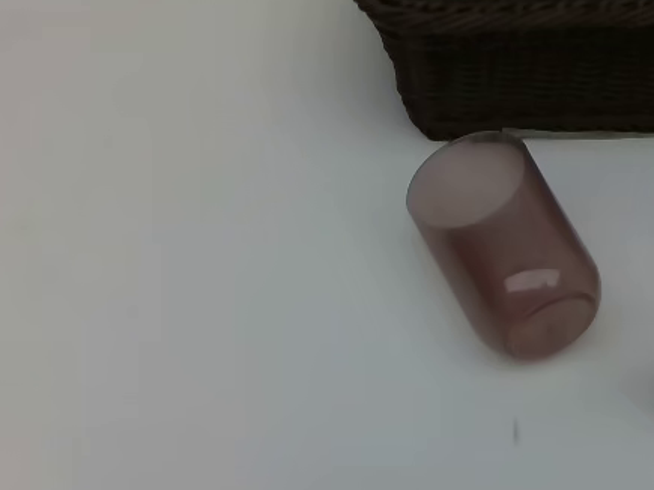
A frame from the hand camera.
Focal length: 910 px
(1) If the arm reached for the image centre instead of the mauve cup, which way would it be off from the mauve cup, left or right?
Solution: Left.
(2) If the photo were mistakenly rotated 180 degrees and then flipped top-to-bottom, which side of centre would the mauve cup be on, right or left?
Solution: Left.
